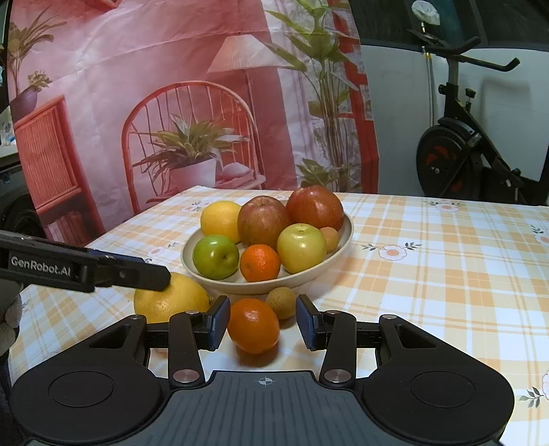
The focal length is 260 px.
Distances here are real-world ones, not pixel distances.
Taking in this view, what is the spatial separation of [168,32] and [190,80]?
182 millimetres

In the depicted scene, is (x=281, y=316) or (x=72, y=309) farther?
(x=72, y=309)

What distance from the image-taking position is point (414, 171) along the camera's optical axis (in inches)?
54.23

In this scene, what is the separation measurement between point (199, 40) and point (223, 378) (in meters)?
0.817

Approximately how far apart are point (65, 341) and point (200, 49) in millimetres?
767

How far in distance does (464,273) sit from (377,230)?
12.8 cm

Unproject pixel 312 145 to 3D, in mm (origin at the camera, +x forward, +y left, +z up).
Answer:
(860, -133, 270)

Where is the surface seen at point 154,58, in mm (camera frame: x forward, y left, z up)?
(563, 329, 476)

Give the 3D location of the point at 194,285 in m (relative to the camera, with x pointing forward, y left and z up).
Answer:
(0.190, 0.062, -0.048)

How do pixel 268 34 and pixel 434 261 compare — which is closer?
pixel 434 261

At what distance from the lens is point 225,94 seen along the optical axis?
687mm

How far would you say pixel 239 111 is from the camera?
0.723 m

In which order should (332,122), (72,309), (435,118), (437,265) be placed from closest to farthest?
(437,265), (72,309), (332,122), (435,118)

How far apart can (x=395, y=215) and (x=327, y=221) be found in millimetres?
127

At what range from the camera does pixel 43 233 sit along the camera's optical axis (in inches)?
21.54

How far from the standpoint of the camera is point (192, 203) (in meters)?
0.549

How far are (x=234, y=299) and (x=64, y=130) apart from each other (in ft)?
2.327

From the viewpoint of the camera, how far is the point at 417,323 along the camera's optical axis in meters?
0.161

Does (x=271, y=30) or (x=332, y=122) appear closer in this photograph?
(x=271, y=30)

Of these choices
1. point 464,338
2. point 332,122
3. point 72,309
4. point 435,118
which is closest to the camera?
point 464,338

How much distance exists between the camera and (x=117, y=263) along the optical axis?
140 mm

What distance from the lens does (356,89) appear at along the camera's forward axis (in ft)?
2.798

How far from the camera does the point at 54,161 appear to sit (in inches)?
20.44
